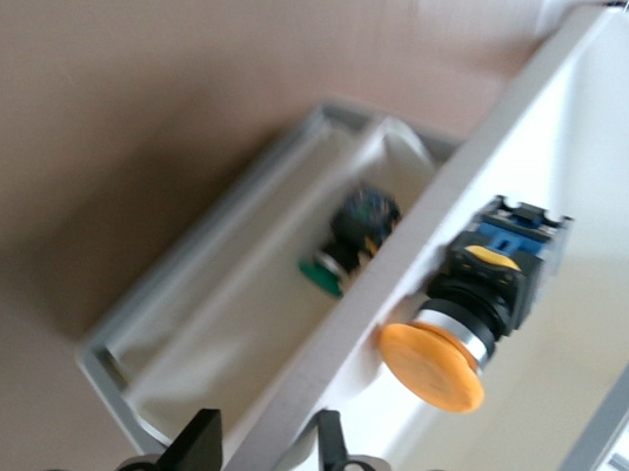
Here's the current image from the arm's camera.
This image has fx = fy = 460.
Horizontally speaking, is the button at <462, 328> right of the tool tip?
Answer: yes
